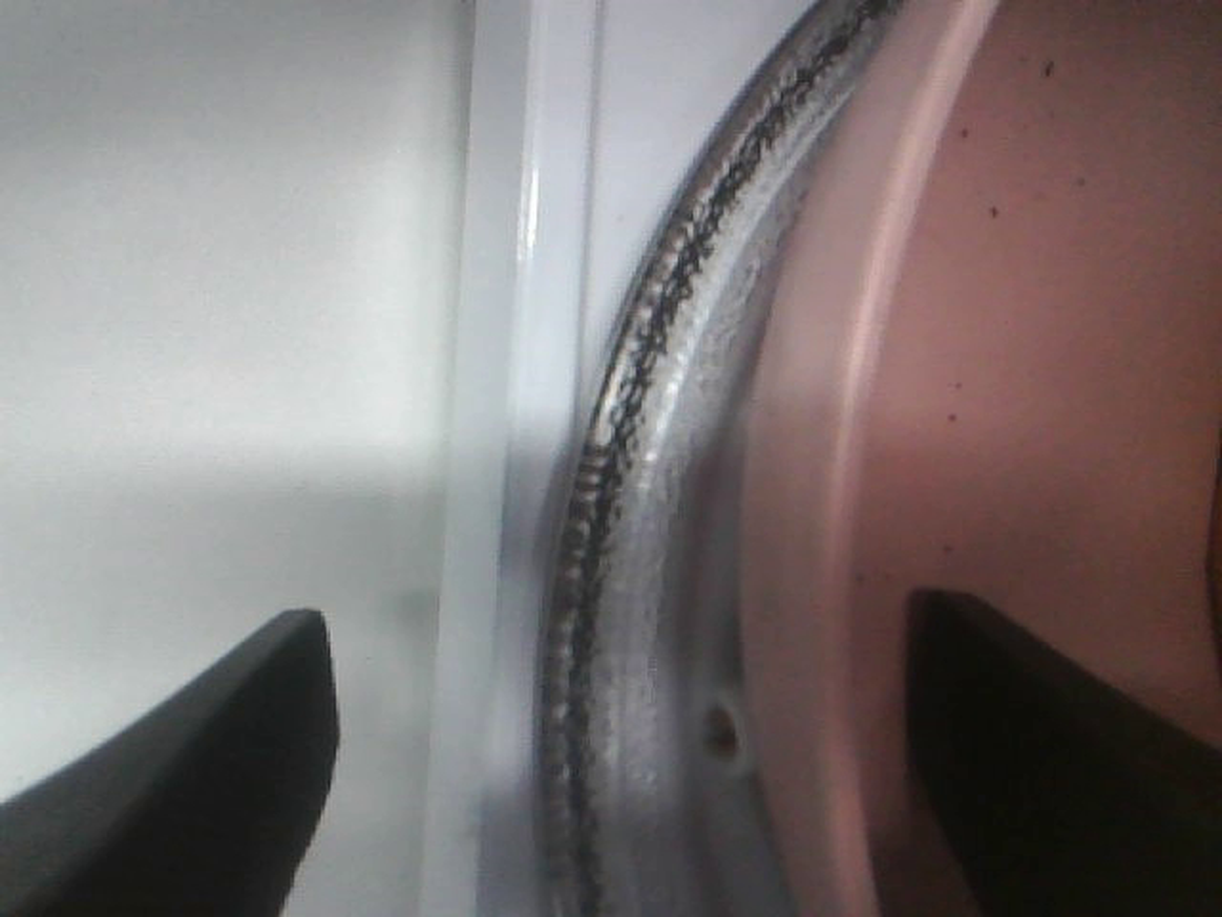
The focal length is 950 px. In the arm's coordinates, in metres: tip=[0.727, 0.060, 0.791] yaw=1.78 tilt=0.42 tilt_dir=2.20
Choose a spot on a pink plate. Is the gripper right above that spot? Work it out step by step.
Pink plate: pixel (1032, 383)
Spot straight below the gripper: (613, 670)
Offset right in the image: about 0.057 m
Offset up in the image: about 0.035 m
Image right, in the arm's axes = (cos(yaw), sin(yaw)) = (cos(1.78), sin(1.78)) = (-0.208, 0.978)
Image up, in the arm's axes = (-sin(yaw), cos(yaw)) = (-0.978, -0.208)
Move = offset right * image right + offset up * image up = 0.057 * (-0.208, 0.978) + 0.035 * (-0.978, -0.208) = (-0.046, 0.048) m
Goal = tip + move = (0.727, 0.060) + (-0.046, 0.048) = (0.681, 0.108) m
Length of the move = sqrt((-0.046)^2 + 0.048^2) = 0.066 m
Lined up (within 0.02 m)? 0.066 >= 0.02, so no
